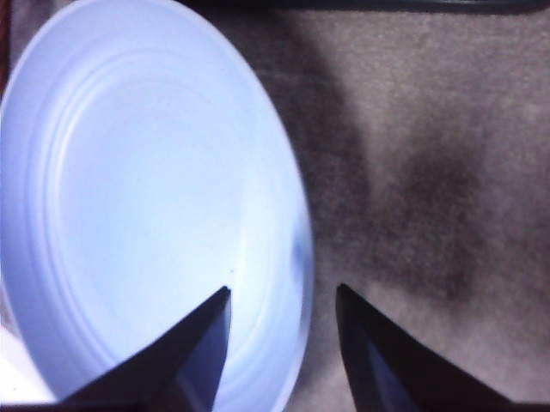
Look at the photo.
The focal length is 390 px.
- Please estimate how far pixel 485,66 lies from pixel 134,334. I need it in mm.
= 190
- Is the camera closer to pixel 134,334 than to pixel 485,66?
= no
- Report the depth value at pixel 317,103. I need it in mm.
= 139
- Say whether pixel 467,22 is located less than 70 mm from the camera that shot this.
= no
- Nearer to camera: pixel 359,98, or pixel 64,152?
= pixel 359,98
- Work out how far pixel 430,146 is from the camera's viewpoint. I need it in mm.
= 121
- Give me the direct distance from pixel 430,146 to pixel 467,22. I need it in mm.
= 36
